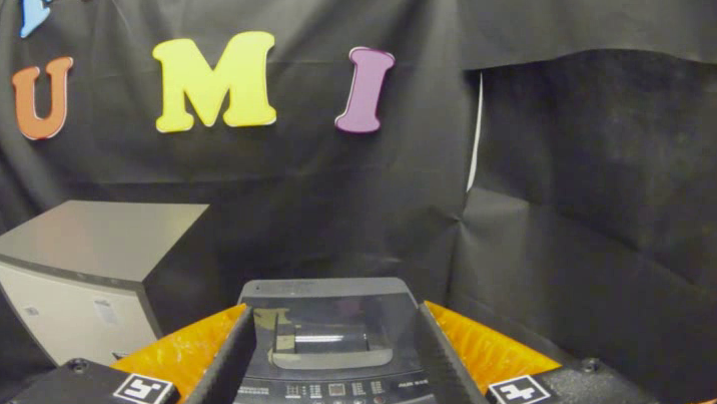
* **the spot at x=273, y=8 camera distance:** 28 inches
* **the spot at x=381, y=12 range from camera:** 31 inches
* **more remote of the spot at x=398, y=200 and the spot at x=431, y=76:** the spot at x=398, y=200
* **front-most of the spot at x=607, y=237, the spot at x=536, y=80:** the spot at x=607, y=237
* **the spot at x=531, y=178 distance from lens:** 29 inches
* **Distance (the spot at x=531, y=178, the spot at x=381, y=12):** 27 inches
